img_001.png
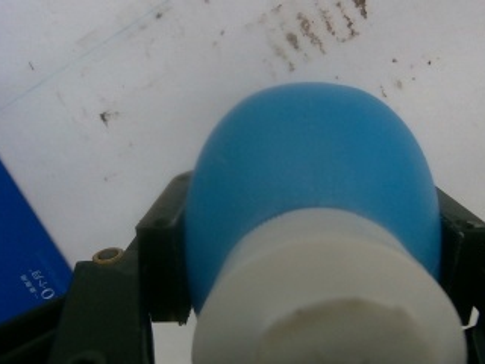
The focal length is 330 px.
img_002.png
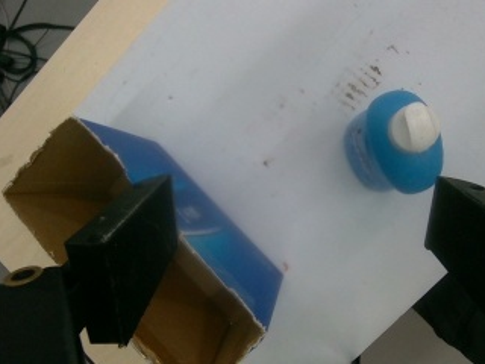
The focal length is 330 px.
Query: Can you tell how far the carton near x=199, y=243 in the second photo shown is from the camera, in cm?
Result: Around 29.3 cm.
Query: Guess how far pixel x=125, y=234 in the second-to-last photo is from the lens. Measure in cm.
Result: It's 24.8 cm away.
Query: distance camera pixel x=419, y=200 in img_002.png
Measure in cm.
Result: Close to 38.9 cm.
